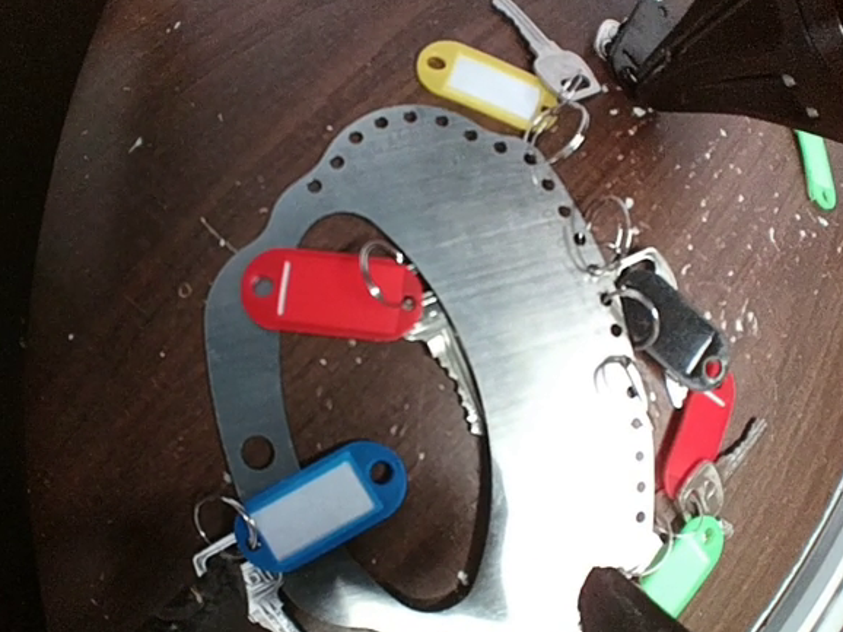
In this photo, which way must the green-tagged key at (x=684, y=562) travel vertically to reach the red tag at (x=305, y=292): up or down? up
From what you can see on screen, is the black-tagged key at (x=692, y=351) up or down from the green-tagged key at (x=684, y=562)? up
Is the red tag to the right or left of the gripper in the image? left
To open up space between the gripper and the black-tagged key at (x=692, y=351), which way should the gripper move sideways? left
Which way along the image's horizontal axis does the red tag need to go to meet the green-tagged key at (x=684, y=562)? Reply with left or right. right
